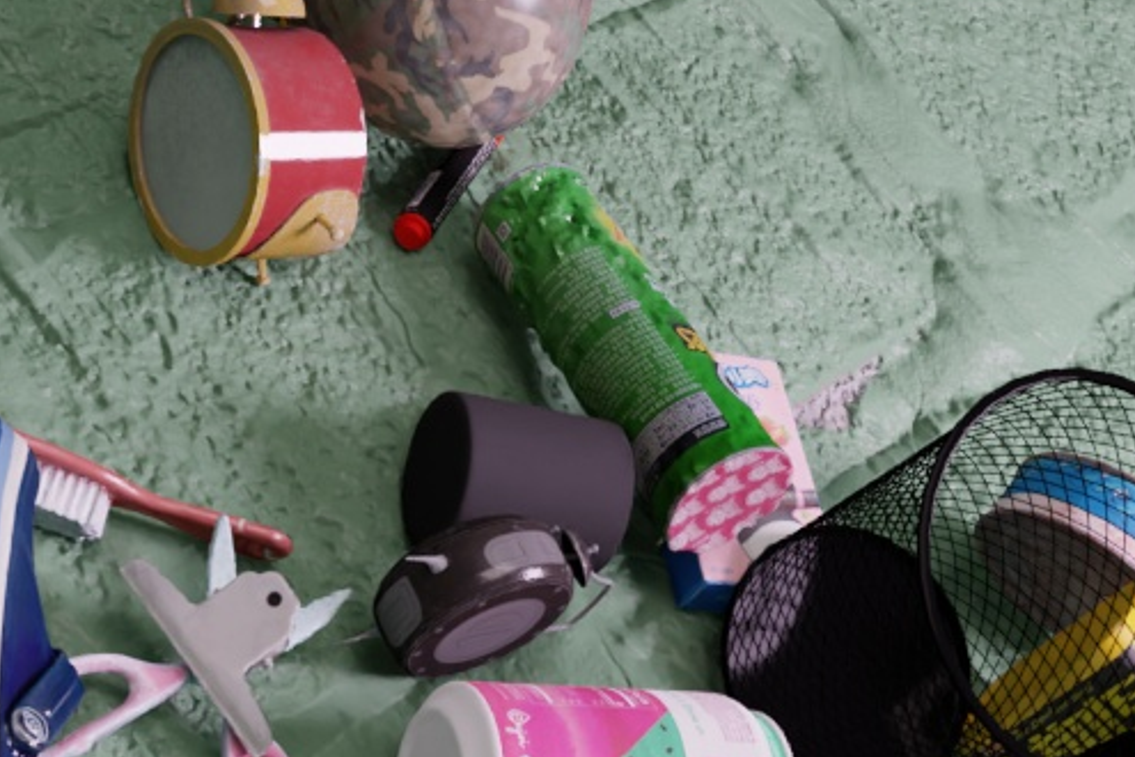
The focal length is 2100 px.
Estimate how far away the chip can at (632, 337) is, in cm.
107.6
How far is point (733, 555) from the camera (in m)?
1.099
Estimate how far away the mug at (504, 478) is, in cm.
102.7
